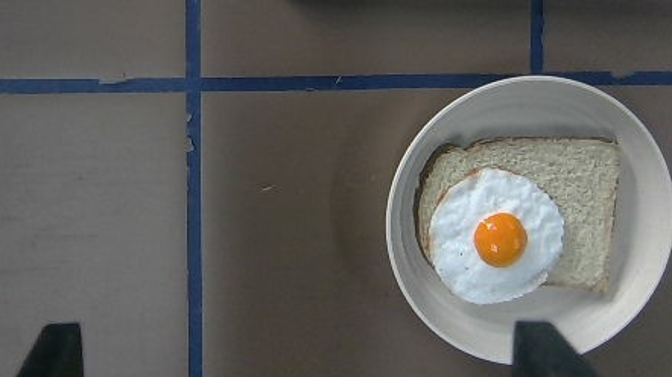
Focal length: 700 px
Exercise: find the lateral displacement from the fingertips to the bread.

Probably 0.218 metres to the right.

Quick check: fingertips to the bread, along the approach axis, how far?

0.324 metres from the fingertips.

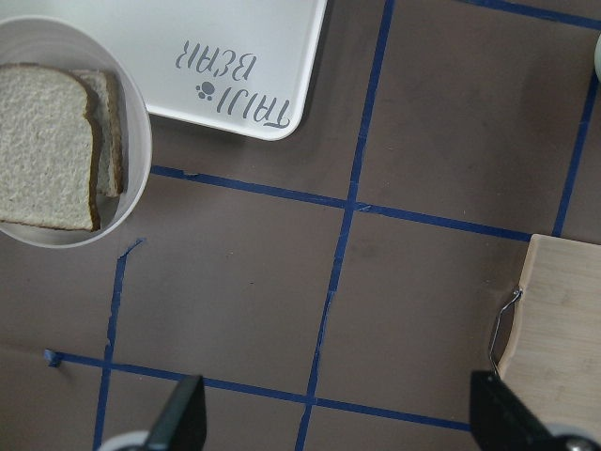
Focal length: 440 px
Exercise: find the lateral displacement from the fingertips to the bread at x=51, y=135.

Probably 0.209 metres to the left.

Quick check: fingertips to the bread at x=51, y=135, along the approach axis, how far?

0.192 metres from the fingertips.

